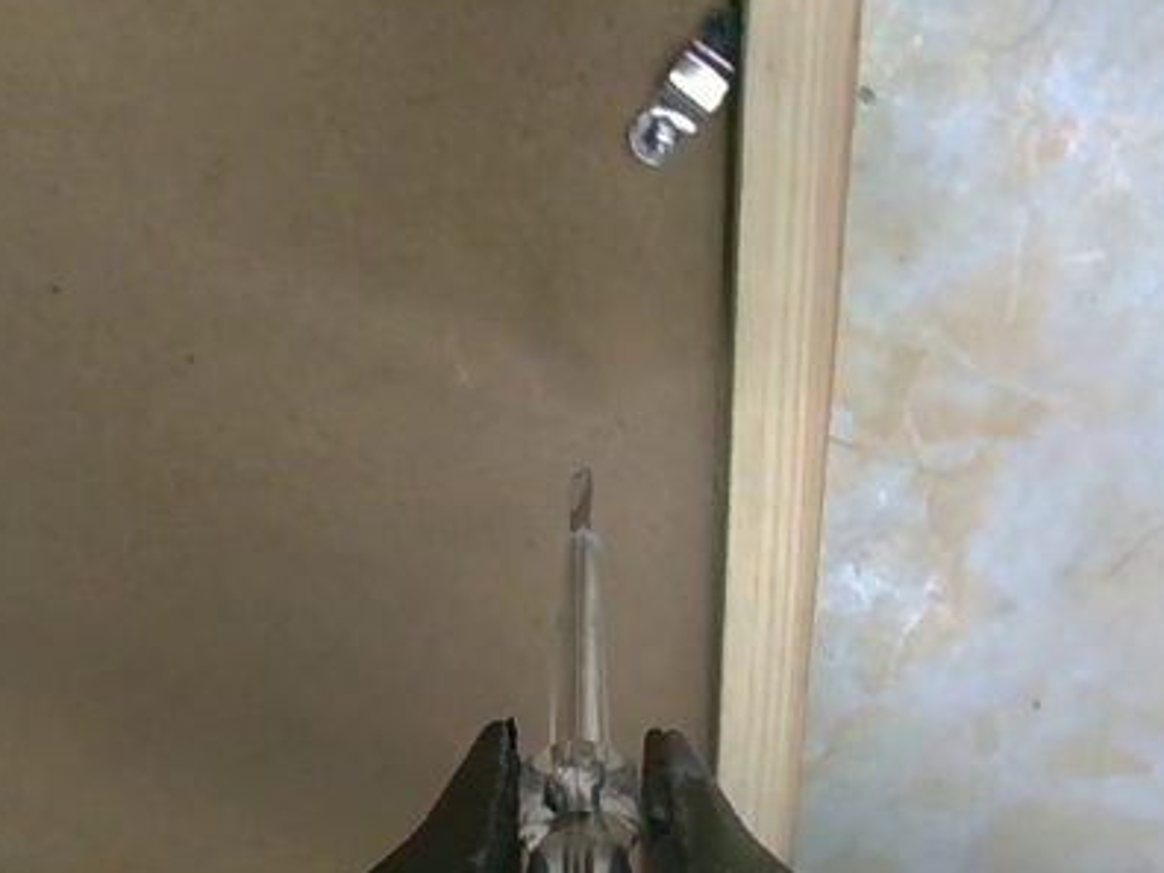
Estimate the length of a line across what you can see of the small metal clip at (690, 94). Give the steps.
Real span: about 2.3 cm
Endpoints: (643, 164), (739, 23)
Apparent span = sqrt((739 - 643)^2 + (164 - 23)^2) = 171 px
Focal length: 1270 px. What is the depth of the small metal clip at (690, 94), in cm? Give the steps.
Depth = focal length * real span / apparent span = 1270 * 2.3 / 171 = 17.1 cm
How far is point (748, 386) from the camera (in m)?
0.198
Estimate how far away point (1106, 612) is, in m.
0.229
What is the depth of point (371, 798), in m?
0.251
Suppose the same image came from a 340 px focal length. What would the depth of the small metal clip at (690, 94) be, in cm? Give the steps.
Depth = focal length * real span / apparent span = 340 * 2.3 / 171 = 4.6 cm
